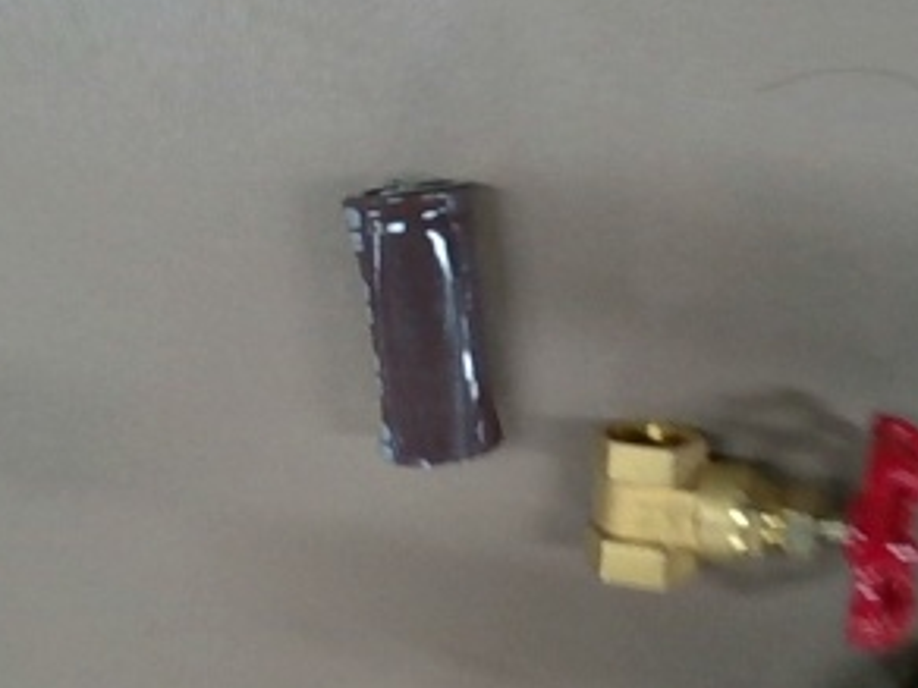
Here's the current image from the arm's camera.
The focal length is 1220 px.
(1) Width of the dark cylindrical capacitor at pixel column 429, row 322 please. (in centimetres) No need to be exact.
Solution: about 3 cm
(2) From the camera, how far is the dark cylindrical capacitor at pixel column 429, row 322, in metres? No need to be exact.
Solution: about 0.27 m
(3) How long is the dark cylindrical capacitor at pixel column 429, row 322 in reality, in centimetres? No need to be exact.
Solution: about 6 cm
